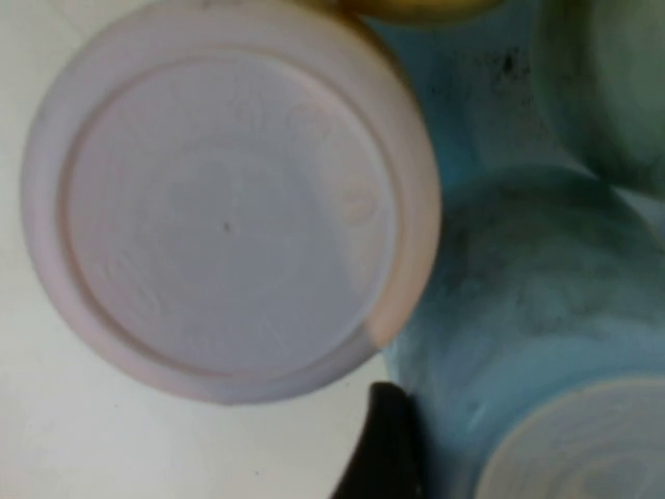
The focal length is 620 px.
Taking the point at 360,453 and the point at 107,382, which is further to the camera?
the point at 107,382

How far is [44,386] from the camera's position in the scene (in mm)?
227

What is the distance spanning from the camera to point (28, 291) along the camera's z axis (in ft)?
0.703

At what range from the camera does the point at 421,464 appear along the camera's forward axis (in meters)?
0.097

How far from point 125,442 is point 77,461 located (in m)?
0.021

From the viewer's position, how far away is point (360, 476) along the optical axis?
8.6cm

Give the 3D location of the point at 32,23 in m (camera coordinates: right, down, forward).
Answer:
(-0.085, -0.069, 0.185)

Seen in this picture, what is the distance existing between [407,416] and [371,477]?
0.019 meters

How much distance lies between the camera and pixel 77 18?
18.4 centimetres

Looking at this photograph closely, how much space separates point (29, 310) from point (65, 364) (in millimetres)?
23

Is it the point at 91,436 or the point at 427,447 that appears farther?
the point at 91,436

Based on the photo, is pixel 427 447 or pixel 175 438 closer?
pixel 427 447

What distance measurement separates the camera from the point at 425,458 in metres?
0.096

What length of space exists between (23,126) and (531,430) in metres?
0.175

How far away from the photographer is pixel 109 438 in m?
0.233

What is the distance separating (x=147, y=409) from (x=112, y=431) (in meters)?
0.017

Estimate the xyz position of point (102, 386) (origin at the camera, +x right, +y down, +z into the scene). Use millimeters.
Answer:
(-79, 46, 225)

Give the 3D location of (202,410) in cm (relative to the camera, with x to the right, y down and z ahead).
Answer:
(-4.4, 5.6, 22.8)

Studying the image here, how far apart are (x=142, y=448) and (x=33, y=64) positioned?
0.452 ft

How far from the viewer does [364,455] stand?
0.091 m

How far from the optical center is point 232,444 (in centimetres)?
23.1
